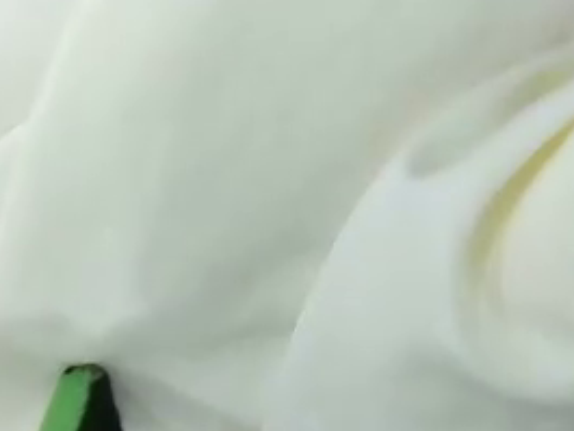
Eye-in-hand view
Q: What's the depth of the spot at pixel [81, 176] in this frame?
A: I'd say 105 millimeters.
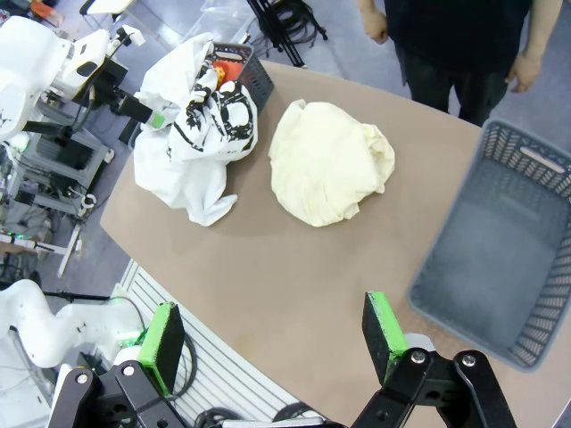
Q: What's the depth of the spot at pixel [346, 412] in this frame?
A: I'd say 499 millimeters.
